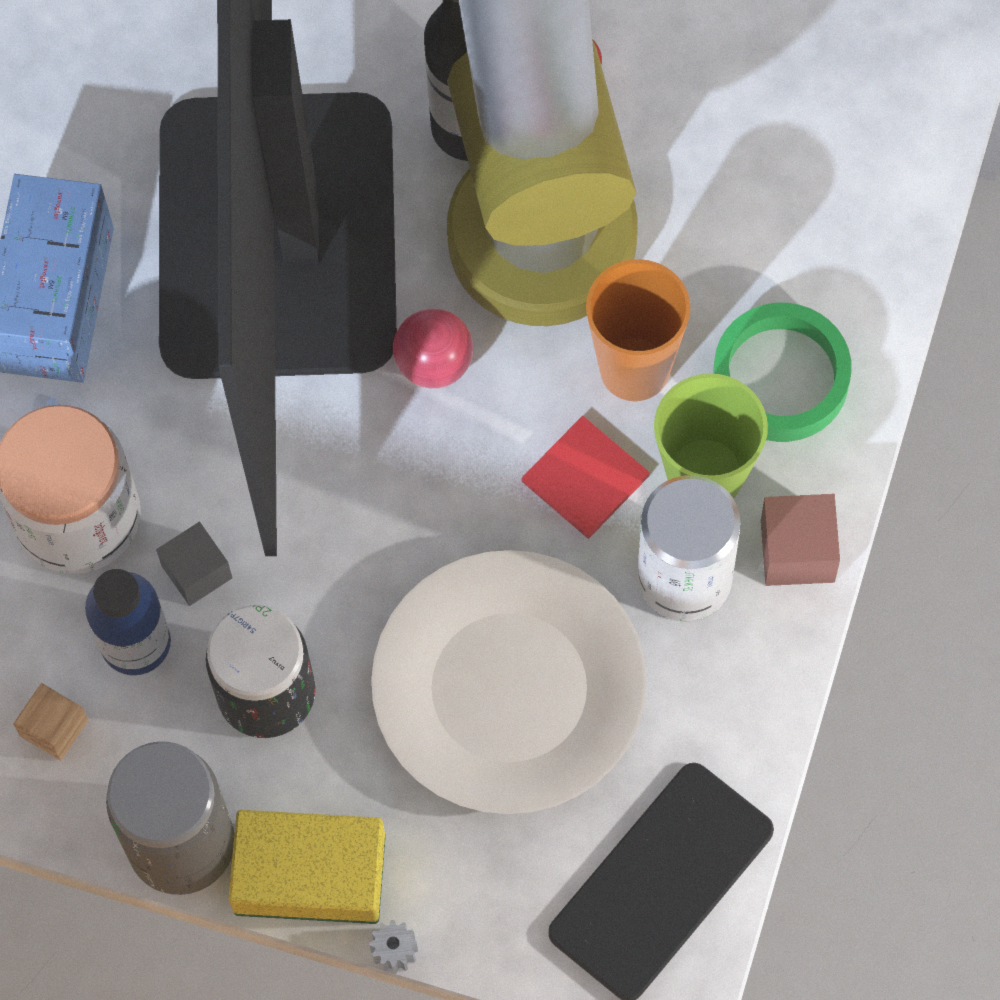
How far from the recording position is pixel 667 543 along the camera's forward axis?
2.288 meters

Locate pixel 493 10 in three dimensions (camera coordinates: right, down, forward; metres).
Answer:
(-0.004, -0.295, 2.082)

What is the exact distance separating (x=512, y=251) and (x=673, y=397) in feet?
0.548

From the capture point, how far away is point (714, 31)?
8.374 feet

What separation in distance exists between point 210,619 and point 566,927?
0.331 m

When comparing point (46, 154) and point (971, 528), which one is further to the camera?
point (971, 528)

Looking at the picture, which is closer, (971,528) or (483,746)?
(483,746)

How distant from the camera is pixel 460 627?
239.4 centimetres

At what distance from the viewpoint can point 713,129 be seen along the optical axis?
2525mm

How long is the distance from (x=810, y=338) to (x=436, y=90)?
12.59 inches

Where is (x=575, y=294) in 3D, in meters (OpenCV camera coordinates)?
(0.053, -0.145, 2.444)

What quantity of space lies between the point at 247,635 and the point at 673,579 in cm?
28.7

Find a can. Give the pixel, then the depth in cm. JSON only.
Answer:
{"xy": [687, 547], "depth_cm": 228.7}

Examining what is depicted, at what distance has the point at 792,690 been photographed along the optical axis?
237.9 centimetres

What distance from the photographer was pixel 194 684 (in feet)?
7.833

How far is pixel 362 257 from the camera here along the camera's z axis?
248.4 cm

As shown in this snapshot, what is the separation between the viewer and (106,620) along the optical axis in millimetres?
2306
